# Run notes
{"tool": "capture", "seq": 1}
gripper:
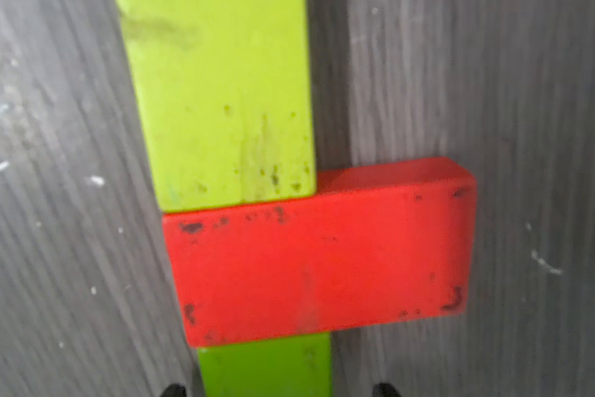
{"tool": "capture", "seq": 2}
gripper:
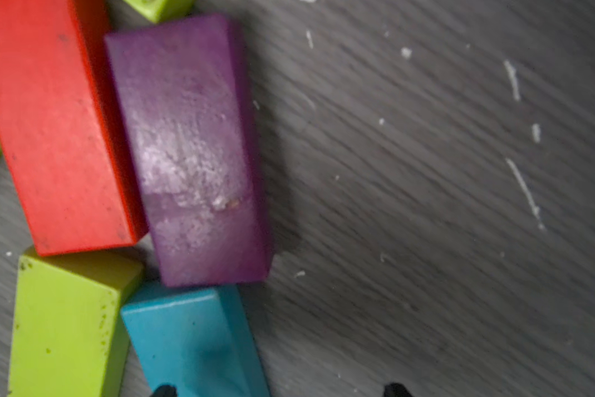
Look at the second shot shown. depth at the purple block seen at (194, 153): 87 mm
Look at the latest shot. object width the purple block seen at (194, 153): 29 mm
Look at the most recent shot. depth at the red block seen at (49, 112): 88 mm
